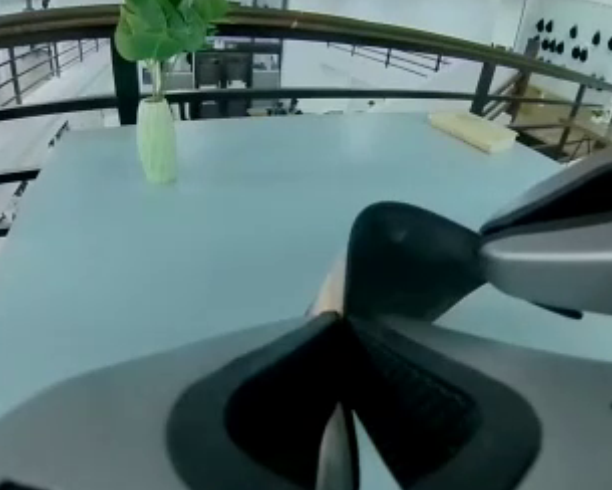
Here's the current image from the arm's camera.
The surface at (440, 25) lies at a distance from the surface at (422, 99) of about 471.5 cm.
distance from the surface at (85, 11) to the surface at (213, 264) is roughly 65.9 cm
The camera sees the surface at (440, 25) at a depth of 395.6 cm.
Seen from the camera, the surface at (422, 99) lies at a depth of 99.8 cm.
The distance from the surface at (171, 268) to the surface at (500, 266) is 30.0 cm.
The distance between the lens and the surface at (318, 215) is 40.5 cm.
